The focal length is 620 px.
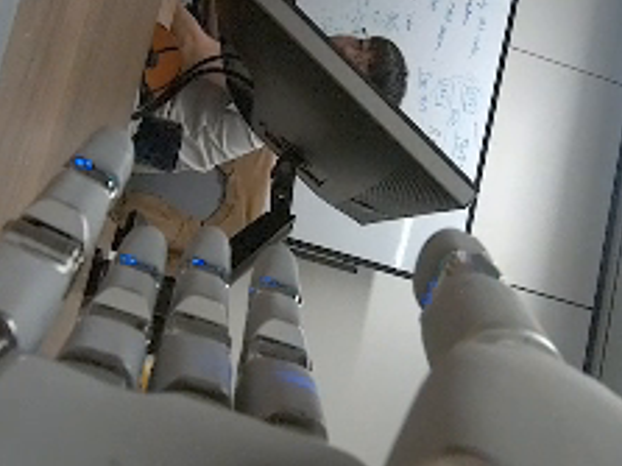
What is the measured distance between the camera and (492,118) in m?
2.15

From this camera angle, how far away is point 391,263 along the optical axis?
2.06 m

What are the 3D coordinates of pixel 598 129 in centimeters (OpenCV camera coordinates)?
(112.6, -37.1, 240.3)

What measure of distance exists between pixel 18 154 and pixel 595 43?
8.421ft

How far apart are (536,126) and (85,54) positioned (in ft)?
7.43

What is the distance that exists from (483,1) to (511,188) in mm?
637

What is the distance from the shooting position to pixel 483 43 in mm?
2184

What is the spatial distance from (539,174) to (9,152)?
2312mm

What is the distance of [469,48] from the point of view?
2.18 m

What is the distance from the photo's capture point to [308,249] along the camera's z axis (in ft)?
6.71

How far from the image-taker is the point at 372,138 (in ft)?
2.30

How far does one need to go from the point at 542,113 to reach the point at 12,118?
2368 millimetres

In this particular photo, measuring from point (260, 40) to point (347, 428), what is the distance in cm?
172.0

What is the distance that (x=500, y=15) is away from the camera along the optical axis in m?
2.20

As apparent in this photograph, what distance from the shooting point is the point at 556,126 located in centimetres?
238.3

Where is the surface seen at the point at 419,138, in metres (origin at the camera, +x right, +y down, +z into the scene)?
(0.118, -0.094, 0.663)

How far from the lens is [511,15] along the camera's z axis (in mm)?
2202

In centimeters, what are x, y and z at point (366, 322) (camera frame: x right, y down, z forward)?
(20.7, 30.2, 223.9)
